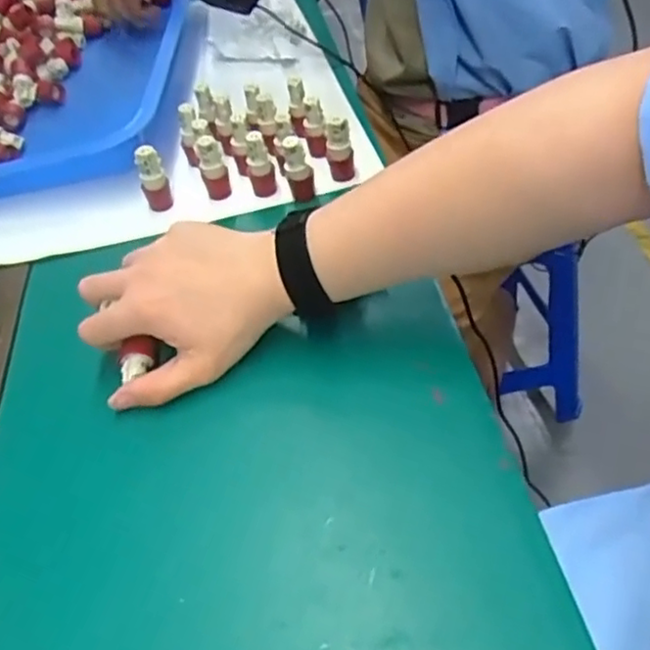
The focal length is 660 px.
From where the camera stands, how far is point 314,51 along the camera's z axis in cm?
71.6

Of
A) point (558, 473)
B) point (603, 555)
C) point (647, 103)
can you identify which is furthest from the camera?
point (558, 473)

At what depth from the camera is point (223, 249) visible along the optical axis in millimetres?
418

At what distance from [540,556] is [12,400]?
0.33 meters

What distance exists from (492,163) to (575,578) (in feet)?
0.87

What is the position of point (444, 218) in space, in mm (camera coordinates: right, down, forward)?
(67, -59, 368)

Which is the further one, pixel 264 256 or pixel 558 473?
pixel 558 473

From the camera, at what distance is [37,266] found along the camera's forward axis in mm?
533

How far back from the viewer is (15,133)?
66.5cm

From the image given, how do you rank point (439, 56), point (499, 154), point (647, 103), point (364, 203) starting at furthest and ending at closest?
point (439, 56) → point (364, 203) → point (499, 154) → point (647, 103)

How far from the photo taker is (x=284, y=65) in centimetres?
72.1

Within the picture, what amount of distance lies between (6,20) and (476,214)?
0.65 metres

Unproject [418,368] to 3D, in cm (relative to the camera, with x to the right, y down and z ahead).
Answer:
(5.8, 2.7, 41.3)

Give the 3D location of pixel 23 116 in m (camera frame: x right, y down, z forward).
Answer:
(-0.311, -0.215, 0.686)

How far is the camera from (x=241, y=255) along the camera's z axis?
410 mm

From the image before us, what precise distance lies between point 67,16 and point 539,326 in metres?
0.96

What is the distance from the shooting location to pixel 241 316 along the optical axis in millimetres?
406

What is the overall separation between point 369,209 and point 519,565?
7.94 inches

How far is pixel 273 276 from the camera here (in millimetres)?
400

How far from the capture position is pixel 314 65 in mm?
720

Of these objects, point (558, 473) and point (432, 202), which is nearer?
point (432, 202)

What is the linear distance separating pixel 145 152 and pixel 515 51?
17.75 inches

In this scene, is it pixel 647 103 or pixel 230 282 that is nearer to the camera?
pixel 647 103
